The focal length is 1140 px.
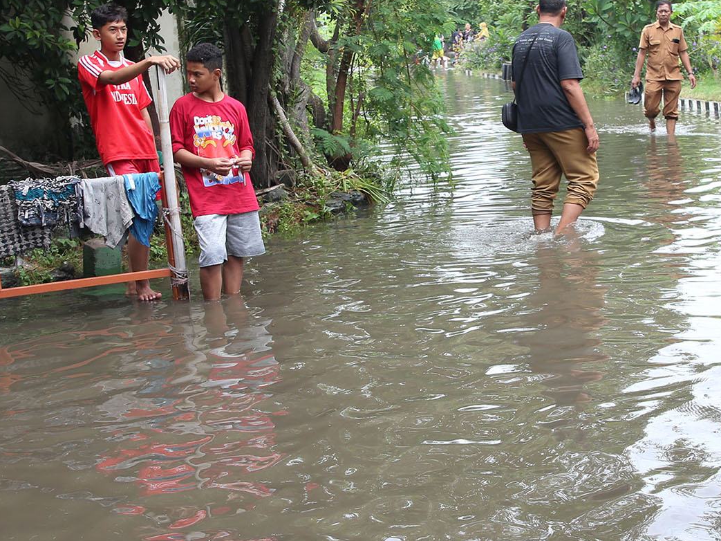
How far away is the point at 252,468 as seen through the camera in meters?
4.64

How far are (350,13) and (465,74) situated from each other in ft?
137

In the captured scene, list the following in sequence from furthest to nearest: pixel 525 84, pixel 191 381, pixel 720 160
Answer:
pixel 720 160, pixel 525 84, pixel 191 381

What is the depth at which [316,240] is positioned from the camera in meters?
10.5

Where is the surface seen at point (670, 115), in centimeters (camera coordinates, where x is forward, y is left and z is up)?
(1601, -444, 222)

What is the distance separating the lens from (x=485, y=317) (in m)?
6.84

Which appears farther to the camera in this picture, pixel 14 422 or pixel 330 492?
pixel 14 422

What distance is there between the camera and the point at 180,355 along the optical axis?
6548 millimetres

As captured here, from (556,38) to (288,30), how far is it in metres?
4.24

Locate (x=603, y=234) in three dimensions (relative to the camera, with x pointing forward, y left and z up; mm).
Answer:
(9305, -2009, 300)

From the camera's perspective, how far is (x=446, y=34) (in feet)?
42.6

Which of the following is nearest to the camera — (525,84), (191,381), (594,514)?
(594,514)

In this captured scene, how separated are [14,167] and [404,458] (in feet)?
22.8

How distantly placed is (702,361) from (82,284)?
4126 millimetres

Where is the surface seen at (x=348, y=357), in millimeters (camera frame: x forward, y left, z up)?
(6216, 61, -468)

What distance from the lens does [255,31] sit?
1131 cm

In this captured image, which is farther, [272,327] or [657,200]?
[657,200]

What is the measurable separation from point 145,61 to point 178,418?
2.99 meters

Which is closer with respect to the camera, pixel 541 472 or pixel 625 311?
pixel 541 472

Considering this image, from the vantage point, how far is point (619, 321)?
21.2 ft

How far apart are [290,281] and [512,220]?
2826 millimetres

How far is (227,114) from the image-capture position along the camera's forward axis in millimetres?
7693

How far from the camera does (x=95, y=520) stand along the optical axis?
4.23m
